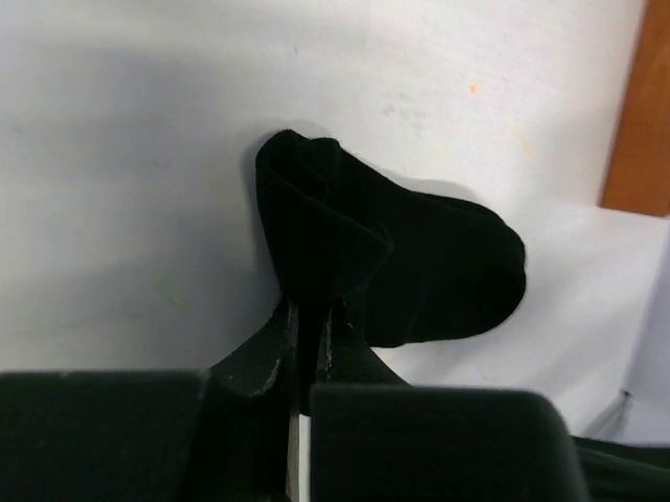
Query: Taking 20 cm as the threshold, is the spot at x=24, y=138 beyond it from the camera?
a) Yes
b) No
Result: b)
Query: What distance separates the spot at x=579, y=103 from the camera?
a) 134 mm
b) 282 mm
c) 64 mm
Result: b)
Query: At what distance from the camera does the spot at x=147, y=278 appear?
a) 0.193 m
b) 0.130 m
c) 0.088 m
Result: b)
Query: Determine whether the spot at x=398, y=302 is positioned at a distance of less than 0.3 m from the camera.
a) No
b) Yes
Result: b)
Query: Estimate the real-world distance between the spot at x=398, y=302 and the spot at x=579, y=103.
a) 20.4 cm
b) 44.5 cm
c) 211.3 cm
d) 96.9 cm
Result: a)
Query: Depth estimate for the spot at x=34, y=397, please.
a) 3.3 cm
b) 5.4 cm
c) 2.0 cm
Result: a)
